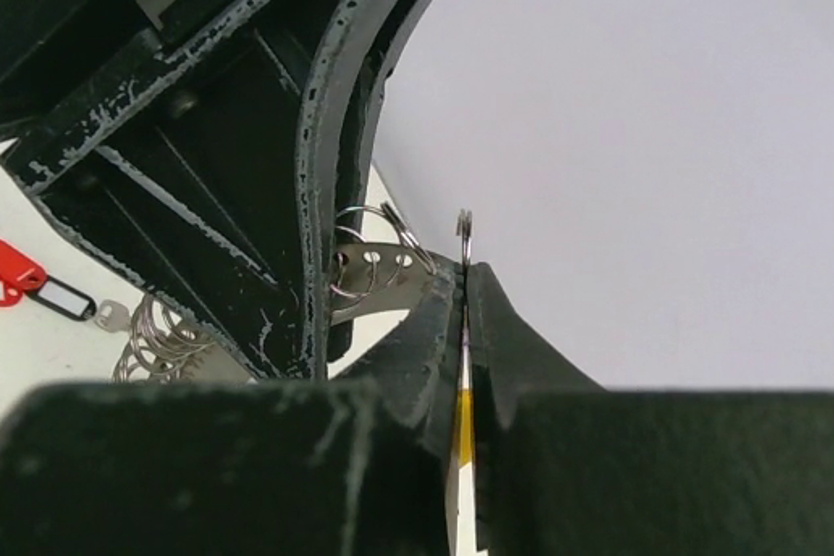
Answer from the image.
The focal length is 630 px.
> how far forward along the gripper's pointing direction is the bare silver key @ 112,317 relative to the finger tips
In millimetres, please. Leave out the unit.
142
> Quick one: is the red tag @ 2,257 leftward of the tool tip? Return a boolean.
true
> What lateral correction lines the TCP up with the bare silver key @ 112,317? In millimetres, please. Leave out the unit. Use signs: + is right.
-261
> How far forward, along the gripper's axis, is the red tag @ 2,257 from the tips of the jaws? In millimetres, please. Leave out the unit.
155
